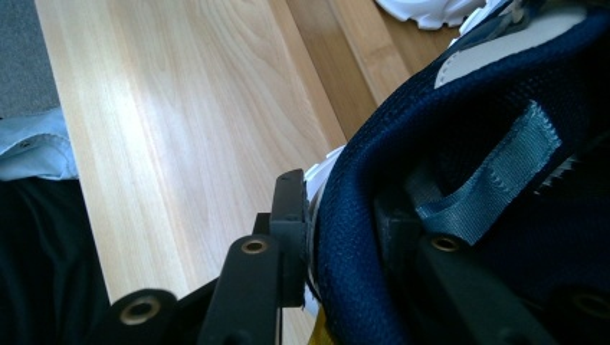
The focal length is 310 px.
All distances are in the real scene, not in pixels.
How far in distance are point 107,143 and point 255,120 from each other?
173 mm

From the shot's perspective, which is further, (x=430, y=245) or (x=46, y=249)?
(x=46, y=249)

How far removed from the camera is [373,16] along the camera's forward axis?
0.171m

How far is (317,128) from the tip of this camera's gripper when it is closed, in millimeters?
254

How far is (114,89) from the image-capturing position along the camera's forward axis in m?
0.369

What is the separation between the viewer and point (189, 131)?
0.360 m

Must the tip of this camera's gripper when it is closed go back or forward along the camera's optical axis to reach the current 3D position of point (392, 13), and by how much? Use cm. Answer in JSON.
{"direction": "forward", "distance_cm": 5.7}

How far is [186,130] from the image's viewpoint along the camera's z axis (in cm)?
36.0

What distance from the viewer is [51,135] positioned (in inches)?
16.67

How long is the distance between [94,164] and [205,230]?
0.151 m

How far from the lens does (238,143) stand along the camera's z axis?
357 mm

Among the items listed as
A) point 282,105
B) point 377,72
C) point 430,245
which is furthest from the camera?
point 282,105

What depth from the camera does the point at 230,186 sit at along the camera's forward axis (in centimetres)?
34.8

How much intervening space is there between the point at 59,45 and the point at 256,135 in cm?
27.2

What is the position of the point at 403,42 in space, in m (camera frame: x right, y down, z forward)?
(0.055, -0.072, 0.170)

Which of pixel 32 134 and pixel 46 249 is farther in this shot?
pixel 32 134

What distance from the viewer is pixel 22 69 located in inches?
41.98

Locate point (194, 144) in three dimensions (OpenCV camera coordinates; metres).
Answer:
(-0.124, -0.033, 0.357)

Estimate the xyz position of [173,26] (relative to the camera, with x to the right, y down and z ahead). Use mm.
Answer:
(-161, -182, 384)

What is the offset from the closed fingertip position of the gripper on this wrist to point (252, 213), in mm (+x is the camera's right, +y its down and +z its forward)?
(-65, 36, 230)

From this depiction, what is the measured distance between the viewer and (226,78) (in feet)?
1.218

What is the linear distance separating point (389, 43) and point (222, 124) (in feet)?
0.783

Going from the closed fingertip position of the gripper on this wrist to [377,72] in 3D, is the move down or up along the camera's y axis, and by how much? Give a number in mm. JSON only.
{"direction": "up", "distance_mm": 62}

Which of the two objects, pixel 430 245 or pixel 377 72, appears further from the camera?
pixel 377 72

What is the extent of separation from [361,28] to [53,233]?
40.4cm

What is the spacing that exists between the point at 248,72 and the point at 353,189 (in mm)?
325

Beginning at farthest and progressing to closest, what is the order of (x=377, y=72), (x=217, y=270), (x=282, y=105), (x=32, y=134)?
(x=32, y=134), (x=282, y=105), (x=217, y=270), (x=377, y=72)
